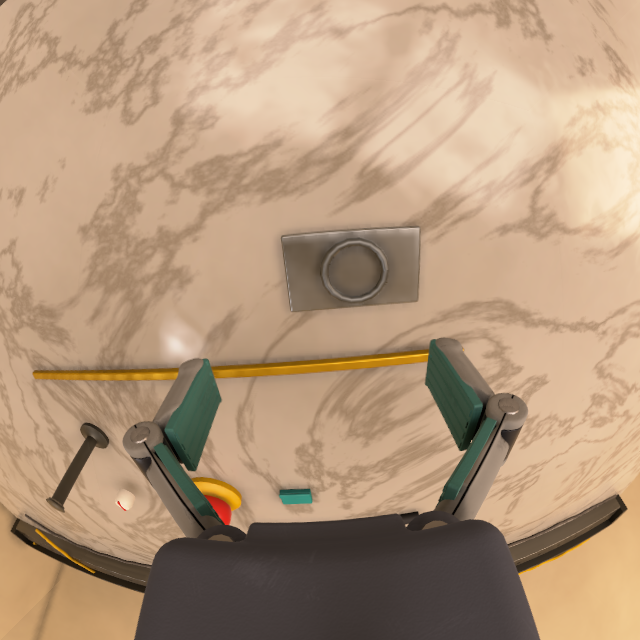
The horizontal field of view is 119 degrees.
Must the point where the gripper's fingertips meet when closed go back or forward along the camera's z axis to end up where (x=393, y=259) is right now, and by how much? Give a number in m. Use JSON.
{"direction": "forward", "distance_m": 0.082}

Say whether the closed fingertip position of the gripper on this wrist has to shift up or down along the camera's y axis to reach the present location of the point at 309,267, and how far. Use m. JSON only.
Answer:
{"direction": "up", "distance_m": 0.060}

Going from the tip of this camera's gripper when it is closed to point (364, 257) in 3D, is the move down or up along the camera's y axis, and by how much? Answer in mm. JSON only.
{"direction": "up", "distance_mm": 67}

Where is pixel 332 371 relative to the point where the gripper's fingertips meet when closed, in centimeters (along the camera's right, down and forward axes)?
(1.0, 2.0, 12.2)

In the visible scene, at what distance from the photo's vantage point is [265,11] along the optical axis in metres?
0.133

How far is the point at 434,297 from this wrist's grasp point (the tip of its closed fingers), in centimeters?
14.2

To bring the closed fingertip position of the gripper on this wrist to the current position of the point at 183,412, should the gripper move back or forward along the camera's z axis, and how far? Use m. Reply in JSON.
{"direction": "back", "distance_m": 0.035}

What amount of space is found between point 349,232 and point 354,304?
55mm

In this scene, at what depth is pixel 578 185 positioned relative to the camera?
0.187m

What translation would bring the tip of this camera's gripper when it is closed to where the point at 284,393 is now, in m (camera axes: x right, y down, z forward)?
(-0.033, 0.044, 0.141)

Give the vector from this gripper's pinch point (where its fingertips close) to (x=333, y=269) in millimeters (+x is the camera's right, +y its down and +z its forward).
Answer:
(9, -59, 84)

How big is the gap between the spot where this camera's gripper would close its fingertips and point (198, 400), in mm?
54

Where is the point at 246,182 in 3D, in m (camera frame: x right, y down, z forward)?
(-0.050, -0.093, 0.192)

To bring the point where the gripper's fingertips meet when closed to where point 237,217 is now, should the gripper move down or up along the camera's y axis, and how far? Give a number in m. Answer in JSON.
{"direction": "up", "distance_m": 0.095}

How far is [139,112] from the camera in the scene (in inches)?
6.33

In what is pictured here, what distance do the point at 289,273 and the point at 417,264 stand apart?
0.309ft

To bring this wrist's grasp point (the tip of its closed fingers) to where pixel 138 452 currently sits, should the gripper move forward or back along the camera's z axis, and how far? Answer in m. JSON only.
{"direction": "back", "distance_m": 0.054}

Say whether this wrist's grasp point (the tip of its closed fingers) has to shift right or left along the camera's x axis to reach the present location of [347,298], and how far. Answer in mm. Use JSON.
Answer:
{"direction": "right", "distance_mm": 20}

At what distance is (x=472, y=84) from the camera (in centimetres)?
15.8

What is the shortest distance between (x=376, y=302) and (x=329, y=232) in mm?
64
